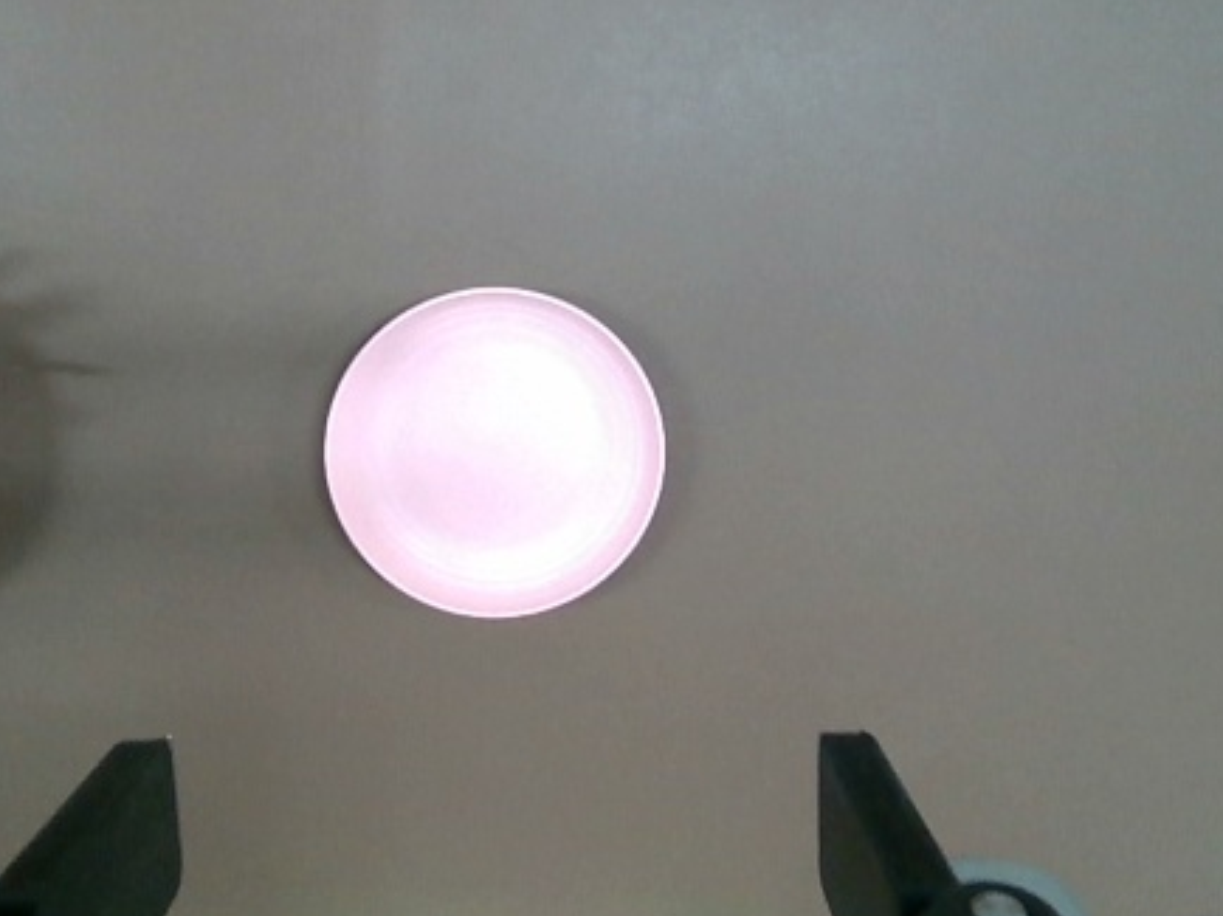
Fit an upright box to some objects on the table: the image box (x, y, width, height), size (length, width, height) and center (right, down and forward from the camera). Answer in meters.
- pink plate: [324, 287, 341, 330]; [0.193, 0.189, 0.018]; [-0.069, -0.002, 0.646] m

